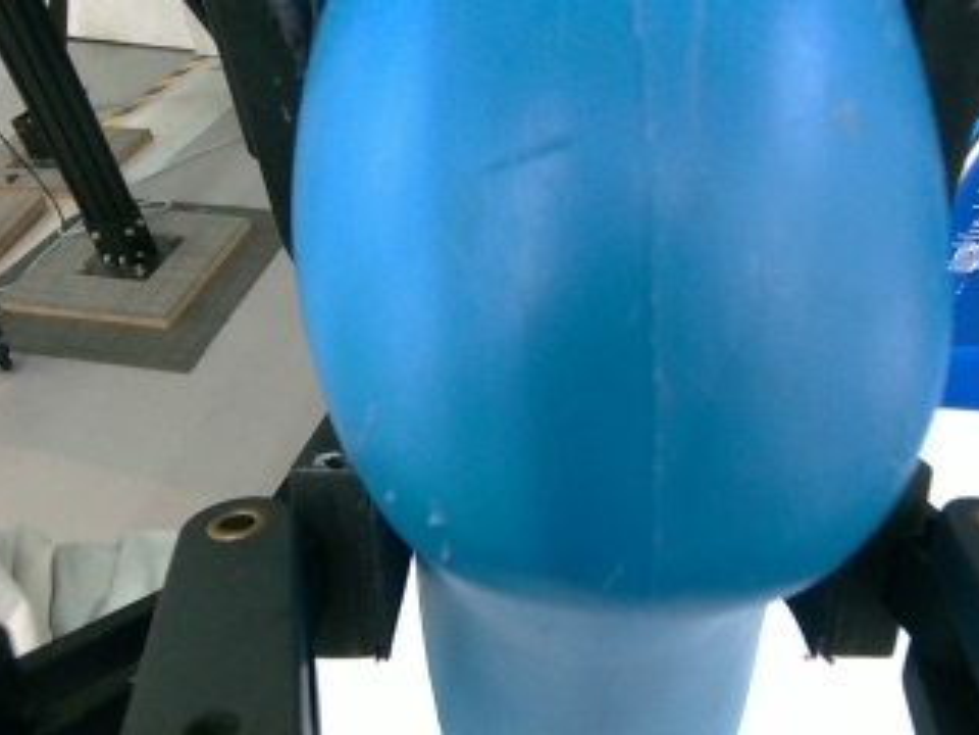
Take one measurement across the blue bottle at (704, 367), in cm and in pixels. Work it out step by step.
Real size ≈ 5.4 cm
Endpoints: (319, 367), (943, 367)
Apparent size = 943 − 319 = 624 px
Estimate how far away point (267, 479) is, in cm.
110.8
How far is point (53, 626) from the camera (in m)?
0.371
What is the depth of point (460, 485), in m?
0.055
